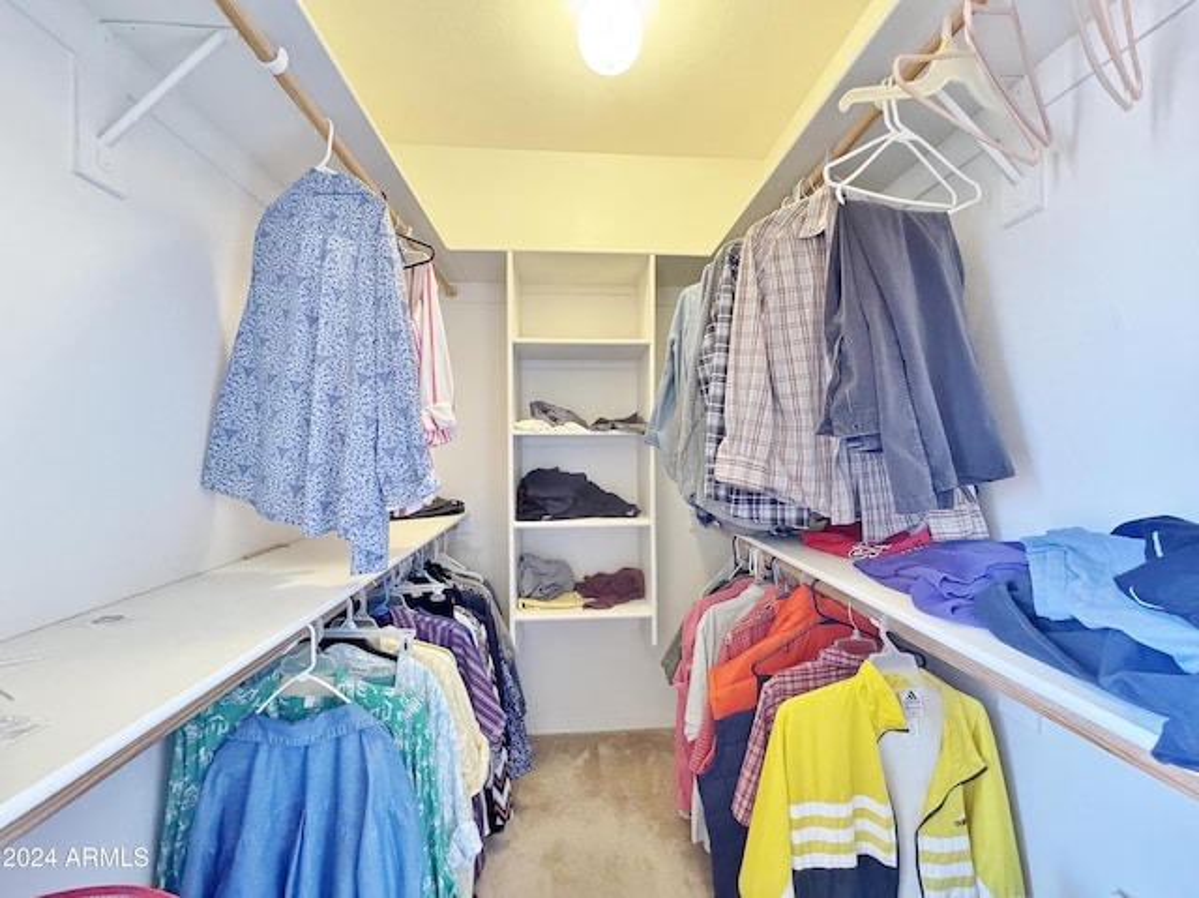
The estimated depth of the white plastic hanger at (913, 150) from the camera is 1.30 meters.
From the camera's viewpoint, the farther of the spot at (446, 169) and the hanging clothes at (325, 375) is the spot at (446, 169).
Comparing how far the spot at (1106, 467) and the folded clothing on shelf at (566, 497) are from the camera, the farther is the folded clothing on shelf at (566, 497).
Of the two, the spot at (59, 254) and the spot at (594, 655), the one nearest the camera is the spot at (59, 254).
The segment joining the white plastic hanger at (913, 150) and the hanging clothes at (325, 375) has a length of 1.21 meters.
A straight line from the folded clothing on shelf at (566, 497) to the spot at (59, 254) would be 1.44 meters long.
